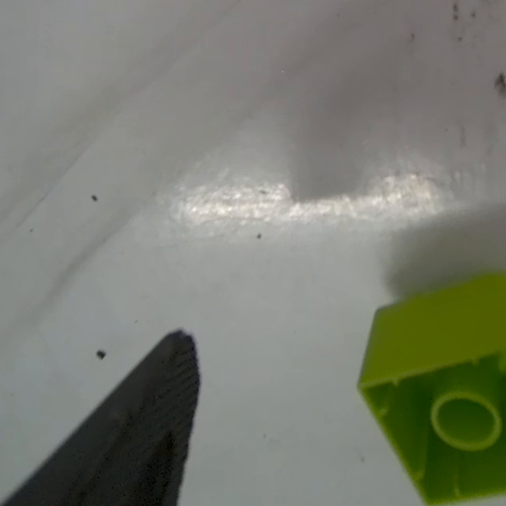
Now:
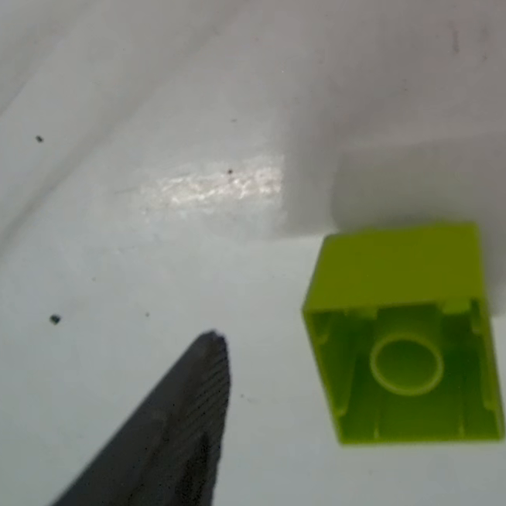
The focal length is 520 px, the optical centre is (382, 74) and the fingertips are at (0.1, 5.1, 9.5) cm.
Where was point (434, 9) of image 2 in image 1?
[443, 106]
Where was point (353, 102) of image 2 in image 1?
[370, 183]
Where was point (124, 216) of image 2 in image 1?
[165, 268]
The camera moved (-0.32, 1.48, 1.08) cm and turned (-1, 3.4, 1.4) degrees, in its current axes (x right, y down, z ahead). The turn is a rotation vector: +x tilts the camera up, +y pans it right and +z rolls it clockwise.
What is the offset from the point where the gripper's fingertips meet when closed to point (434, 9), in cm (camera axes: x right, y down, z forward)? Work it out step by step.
Match in image 1: (443, 106)
Lens distortion: small, but non-square pixels can throw off triangulation
Depth ≈ 9.4 cm
Right of the camera = (x - centre x) · depth / focal length = (434 - 382) · 9.4 / 520 = 0.9 cm
Down from the camera = (y - centre y) · depth / focal length = (9 - 74) · 9.4 / 520 = -1.2 cm
From the fingertips = (right, down, depth) - fingertips = (0.9, -1.2, 9.4) - (0.1, 5.1, 9.5) = (0.8, -6.3, -0.1) cm
If I closed now, would that point be between the fingertips? no
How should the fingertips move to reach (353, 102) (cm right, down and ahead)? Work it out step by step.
Match in image 1: (370, 183)
Lens distortion: small, but non-square pixels can throw off triangulation
Depth ≈ 10.2 cm
Right of the camera = (x - centre x) · depth / focal length = (353 - 382) · 10.2 / 520 = -0.6 cm
Down from the camera = (y - centre y) · depth / focal length = (102 - 74) · 10.2 / 520 = 0.5 cm
From the fingertips = (right, down, depth) - fingertips = (-0.6, 0.5, 10.2) - (0.1, 5.1, 9.5) = (-0.7, -4.6, 0.7) cm
If I closed now, would that point be between the fingertips? no
